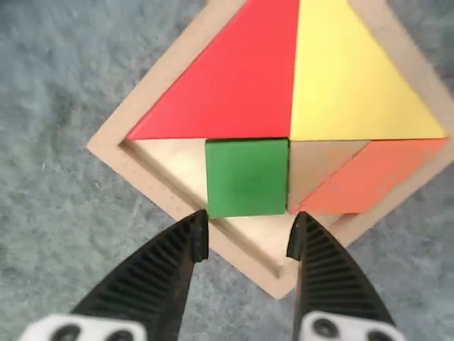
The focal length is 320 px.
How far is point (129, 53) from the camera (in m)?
0.130
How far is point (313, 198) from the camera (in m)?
0.147
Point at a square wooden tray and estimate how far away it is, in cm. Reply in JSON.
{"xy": [114, 150], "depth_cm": 13.6}
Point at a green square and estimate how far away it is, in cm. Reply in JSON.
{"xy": [247, 178], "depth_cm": 14.2}
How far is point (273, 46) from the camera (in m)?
0.123
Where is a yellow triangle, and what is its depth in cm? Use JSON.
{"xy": [355, 79], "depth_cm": 12.9}
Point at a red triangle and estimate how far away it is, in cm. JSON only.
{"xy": [234, 79], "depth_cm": 12.7}
